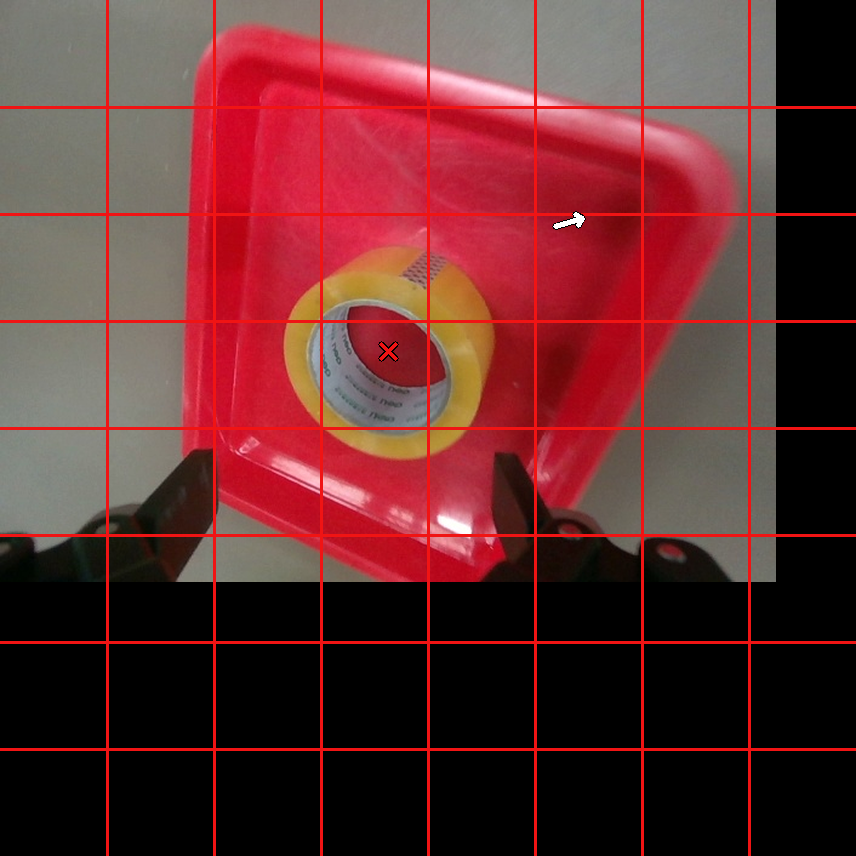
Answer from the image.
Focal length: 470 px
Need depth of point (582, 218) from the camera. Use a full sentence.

From the look of it, point (582, 218) is 23.5 centimetres from the camera.

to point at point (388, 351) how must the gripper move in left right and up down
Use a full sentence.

The end effector points straight at point (388, 351) after shifting 1.1 centimetres to the right and 0.6 centimetres up.

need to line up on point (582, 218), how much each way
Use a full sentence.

Relative to where the gripper currently aims, point (582, 218) lies 10.8 centimetres to the right and 8.8 centimetres up.

